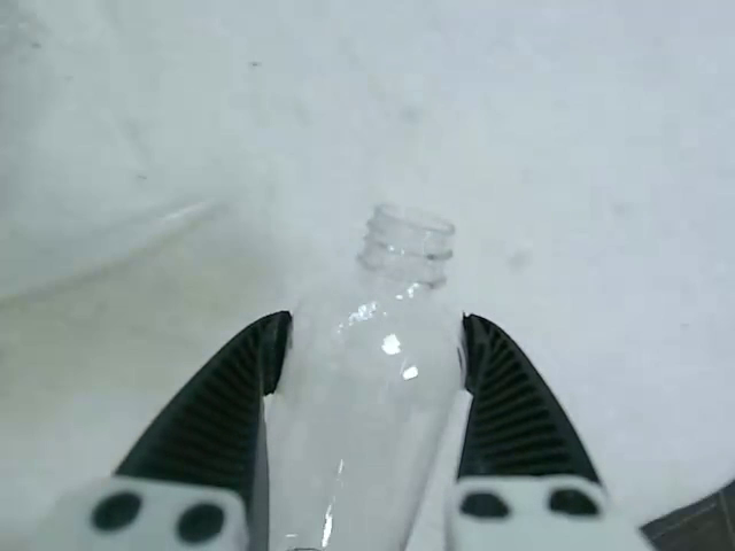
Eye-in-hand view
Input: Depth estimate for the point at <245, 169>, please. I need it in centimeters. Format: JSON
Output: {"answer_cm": 18.6}
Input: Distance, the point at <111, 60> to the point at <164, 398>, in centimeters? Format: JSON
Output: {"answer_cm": 12.0}
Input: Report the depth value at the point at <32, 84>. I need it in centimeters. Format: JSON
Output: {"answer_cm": 17.4}
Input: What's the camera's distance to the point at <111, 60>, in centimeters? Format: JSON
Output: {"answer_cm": 17.6}
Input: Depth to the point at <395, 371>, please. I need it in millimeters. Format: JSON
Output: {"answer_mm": 142}
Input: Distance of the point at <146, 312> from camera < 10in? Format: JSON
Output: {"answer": true}
